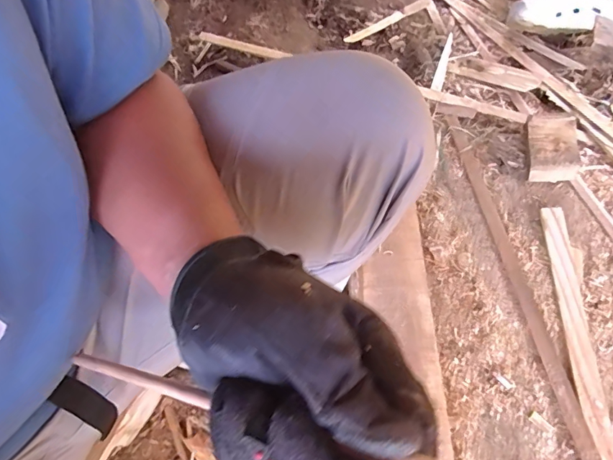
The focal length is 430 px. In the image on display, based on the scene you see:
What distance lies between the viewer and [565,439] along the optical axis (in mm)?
582

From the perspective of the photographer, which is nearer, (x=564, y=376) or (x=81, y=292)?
(x=81, y=292)

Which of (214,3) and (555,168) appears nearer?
(555,168)

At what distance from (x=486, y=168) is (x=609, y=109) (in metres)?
0.30

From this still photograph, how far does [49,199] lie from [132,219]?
0.05 meters

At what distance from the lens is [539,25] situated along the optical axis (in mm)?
916

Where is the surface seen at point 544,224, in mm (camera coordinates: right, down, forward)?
(418, -10, 734)

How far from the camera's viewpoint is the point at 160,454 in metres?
0.62

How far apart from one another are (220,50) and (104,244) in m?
0.86

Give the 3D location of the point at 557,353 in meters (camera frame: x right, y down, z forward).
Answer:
(0.383, 0.189, 0.629)

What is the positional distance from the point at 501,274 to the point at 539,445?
0.854 ft

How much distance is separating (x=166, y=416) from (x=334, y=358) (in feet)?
1.86

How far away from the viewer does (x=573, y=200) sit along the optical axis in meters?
0.76

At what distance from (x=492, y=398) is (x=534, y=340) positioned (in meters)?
0.12

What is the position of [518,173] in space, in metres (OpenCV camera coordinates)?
(0.403, -0.107, 0.802)

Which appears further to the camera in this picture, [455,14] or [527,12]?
[455,14]

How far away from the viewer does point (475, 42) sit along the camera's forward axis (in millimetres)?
975

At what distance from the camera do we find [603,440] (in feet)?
1.85

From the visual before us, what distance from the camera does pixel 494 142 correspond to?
0.85m

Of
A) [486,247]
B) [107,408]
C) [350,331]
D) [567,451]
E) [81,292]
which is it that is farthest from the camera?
[486,247]

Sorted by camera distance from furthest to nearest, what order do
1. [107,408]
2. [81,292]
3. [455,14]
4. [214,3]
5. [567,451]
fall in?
1. [214,3]
2. [455,14]
3. [567,451]
4. [107,408]
5. [81,292]

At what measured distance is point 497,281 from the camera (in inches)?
27.54

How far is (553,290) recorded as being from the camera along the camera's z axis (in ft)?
2.22
